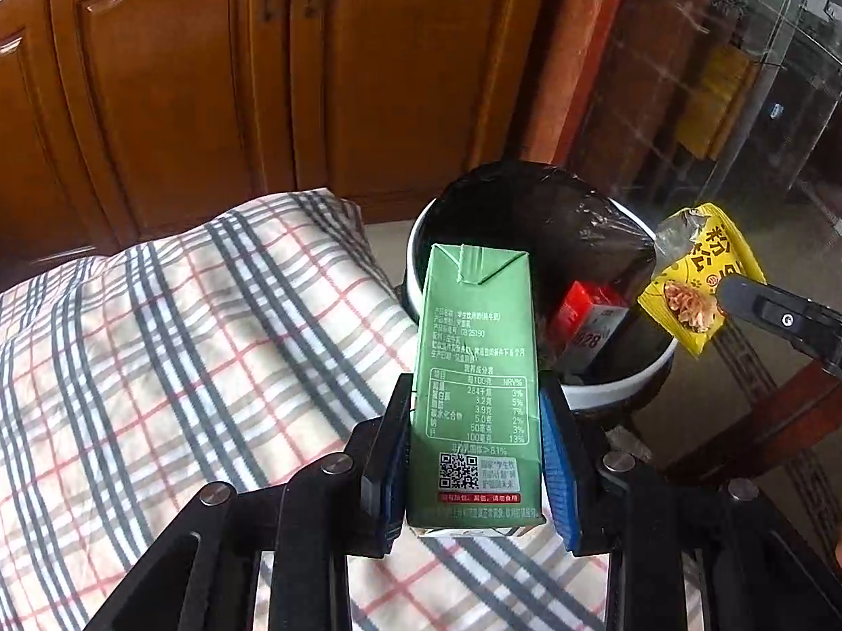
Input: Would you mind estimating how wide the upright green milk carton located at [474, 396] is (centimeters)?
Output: About 3.2cm.
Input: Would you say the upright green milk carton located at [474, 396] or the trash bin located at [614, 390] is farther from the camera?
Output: The trash bin.
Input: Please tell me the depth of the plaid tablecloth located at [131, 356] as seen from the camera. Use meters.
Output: About 0.192m.
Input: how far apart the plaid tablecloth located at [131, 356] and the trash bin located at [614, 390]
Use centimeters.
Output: About 29.3cm.
